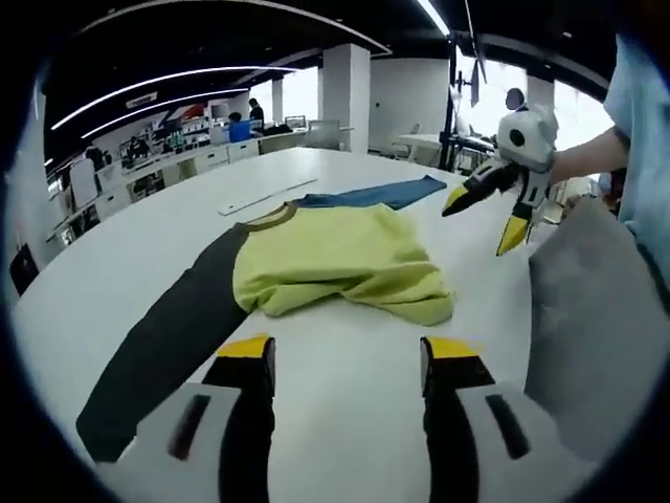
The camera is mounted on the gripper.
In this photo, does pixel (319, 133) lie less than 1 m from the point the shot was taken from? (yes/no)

no

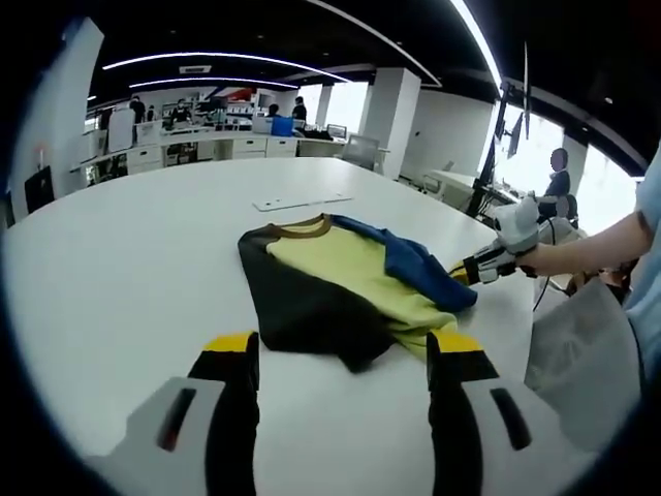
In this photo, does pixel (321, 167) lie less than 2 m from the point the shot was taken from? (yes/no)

yes

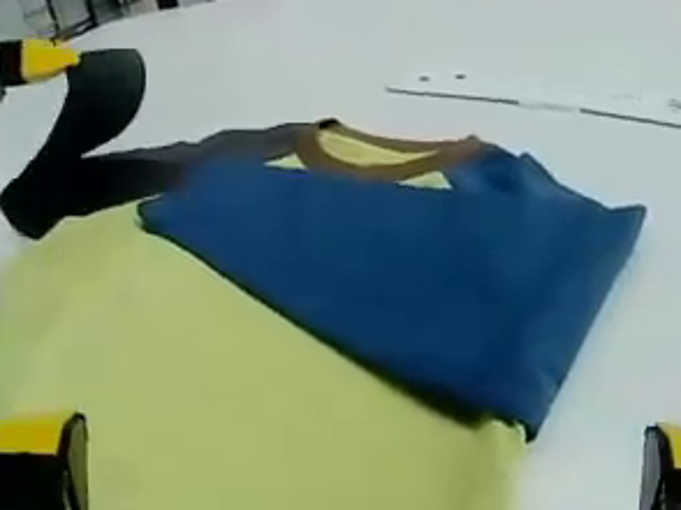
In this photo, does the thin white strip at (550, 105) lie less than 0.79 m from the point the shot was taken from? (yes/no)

yes

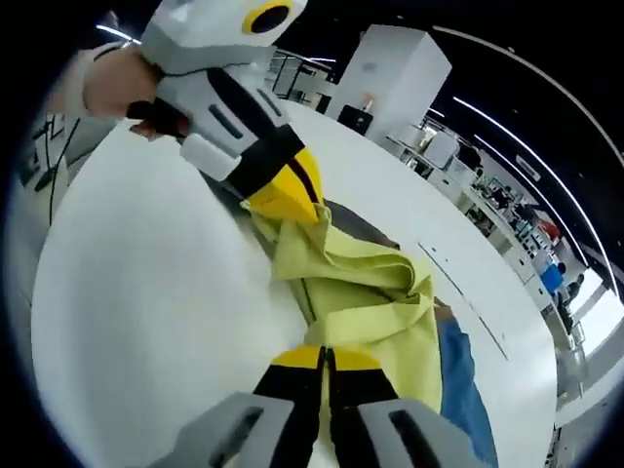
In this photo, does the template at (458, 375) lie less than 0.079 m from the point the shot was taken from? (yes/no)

no

